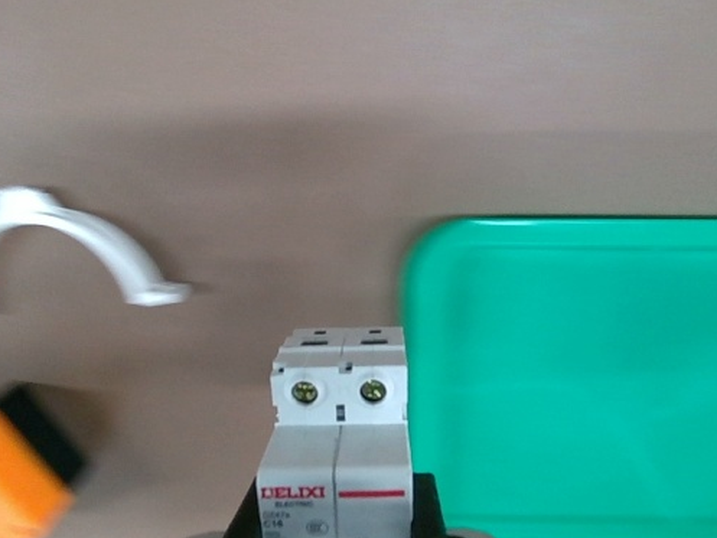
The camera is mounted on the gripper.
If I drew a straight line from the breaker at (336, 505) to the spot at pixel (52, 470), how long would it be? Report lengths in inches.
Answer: Roughly 12.0 inches.
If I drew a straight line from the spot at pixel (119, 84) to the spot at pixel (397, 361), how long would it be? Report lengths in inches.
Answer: Roughly 9.5 inches.
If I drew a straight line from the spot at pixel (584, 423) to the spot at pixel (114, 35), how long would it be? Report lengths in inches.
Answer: Roughly 13.9 inches.
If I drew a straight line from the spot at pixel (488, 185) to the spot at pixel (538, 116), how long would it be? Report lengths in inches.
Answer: Roughly 1.7 inches.
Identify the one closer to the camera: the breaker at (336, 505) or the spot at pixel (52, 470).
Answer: The breaker at (336, 505).
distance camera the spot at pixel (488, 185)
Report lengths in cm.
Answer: Roughly 30.9 centimeters.
